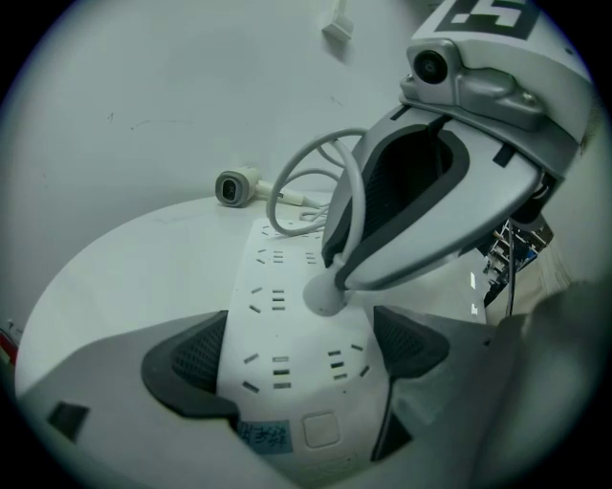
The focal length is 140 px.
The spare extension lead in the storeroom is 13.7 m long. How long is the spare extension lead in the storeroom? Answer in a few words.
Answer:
13.7 m
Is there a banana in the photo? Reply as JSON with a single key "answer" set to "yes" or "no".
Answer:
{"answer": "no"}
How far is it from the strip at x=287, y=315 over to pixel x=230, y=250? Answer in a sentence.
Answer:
The distance of the strip at x=287, y=315 from pixel x=230, y=250 is about 12.1 cm.
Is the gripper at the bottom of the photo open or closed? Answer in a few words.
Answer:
Open, jaws apart
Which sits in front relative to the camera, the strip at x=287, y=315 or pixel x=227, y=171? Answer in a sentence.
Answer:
The nearer to the camera, of the strip at x=287, y=315 and pixel x=227, y=171, is the strip at x=287, y=315.
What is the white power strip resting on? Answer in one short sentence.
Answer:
The power strip is on a white table.
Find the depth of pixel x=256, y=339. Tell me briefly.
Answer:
The camera is separated from pixel x=256, y=339 by 6.2 cm.
